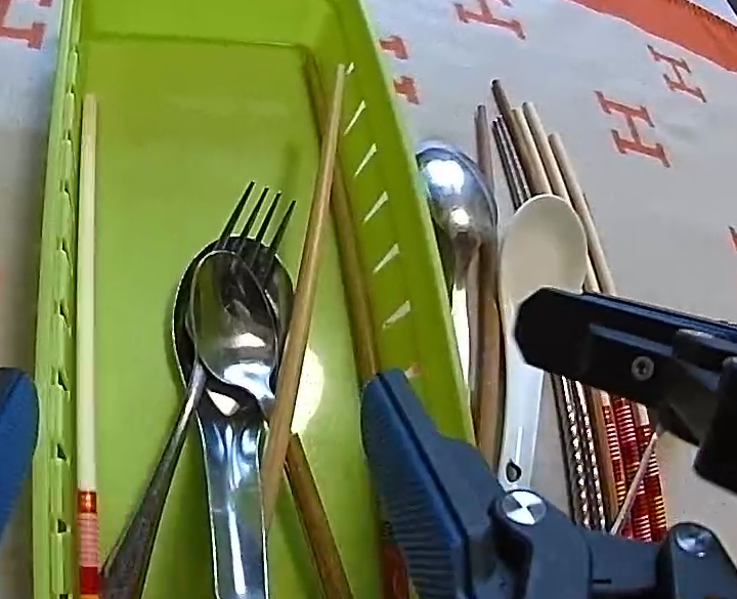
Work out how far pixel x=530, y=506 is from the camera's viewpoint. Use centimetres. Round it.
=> about 9 centimetres
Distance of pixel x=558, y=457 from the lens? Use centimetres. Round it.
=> about 24 centimetres
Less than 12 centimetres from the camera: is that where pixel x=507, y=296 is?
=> no
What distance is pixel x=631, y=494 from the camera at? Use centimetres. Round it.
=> about 24 centimetres
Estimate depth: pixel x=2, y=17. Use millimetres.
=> about 223 millimetres
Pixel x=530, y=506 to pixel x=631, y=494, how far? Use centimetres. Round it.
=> about 19 centimetres
